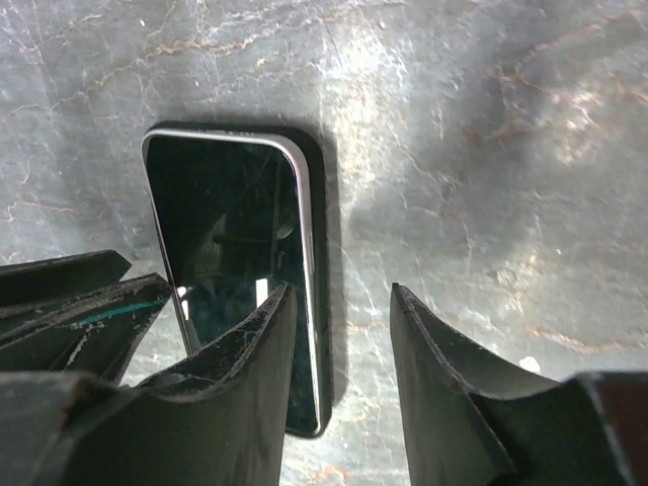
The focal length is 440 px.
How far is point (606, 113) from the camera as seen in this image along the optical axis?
12.4 centimetres

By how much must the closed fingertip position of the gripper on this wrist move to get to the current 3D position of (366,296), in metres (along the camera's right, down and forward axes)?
(0.011, 0.004, 0.034)

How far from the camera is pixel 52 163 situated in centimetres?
21.7

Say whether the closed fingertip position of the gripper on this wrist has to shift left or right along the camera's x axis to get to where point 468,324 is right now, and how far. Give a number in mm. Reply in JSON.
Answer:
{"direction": "right", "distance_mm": 51}

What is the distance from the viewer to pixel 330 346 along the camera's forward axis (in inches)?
8.00

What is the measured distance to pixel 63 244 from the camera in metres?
0.241

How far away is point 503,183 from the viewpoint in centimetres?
14.3

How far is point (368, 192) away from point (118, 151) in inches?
4.55

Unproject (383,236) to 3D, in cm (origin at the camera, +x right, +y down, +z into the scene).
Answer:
(2.3, -0.3, 16.9)

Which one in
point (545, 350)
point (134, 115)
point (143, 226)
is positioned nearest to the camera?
point (545, 350)

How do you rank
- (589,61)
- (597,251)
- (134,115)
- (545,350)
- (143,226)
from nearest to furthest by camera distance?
(589,61), (597,251), (545,350), (134,115), (143,226)

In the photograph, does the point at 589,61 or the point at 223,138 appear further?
the point at 223,138

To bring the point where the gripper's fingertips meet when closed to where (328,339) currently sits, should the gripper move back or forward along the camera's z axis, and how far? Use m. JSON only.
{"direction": "forward", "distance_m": 0.051}

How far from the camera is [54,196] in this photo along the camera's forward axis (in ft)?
0.746

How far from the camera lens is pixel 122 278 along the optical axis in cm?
23.4

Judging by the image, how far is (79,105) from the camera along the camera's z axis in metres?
0.196

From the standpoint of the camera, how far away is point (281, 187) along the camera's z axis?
0.524 feet

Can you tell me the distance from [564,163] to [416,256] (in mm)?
61

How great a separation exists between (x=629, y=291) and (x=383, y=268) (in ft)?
0.285

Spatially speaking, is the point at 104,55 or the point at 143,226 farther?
the point at 143,226

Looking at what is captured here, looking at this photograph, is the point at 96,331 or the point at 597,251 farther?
the point at 96,331

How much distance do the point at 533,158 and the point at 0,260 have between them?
0.294 metres

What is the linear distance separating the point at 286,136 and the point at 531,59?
83mm

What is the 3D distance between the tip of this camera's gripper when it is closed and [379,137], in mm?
57

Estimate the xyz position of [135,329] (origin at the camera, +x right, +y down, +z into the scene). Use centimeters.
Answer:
(-7.9, 3.6, 18.7)

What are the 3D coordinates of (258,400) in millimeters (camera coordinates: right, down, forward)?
(-12, 30, 84)

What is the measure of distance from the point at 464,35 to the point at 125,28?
0.127 meters
